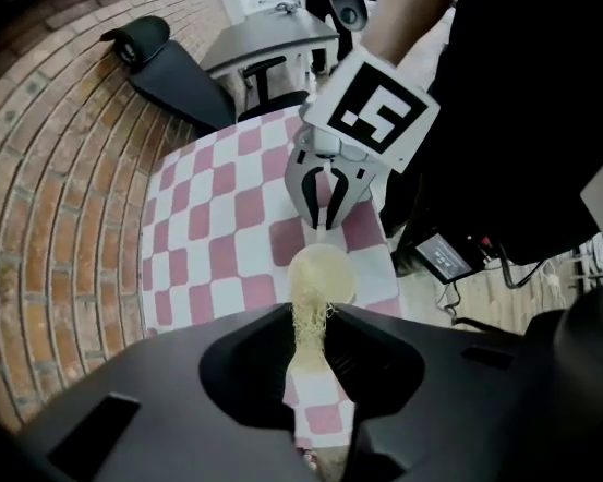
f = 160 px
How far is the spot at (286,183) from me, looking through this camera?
18.8 cm.
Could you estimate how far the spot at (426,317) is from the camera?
93.2 cm.
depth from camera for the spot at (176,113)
33.1 cm.
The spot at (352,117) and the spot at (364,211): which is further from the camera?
The spot at (364,211).
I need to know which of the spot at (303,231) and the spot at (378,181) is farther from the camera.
The spot at (378,181).
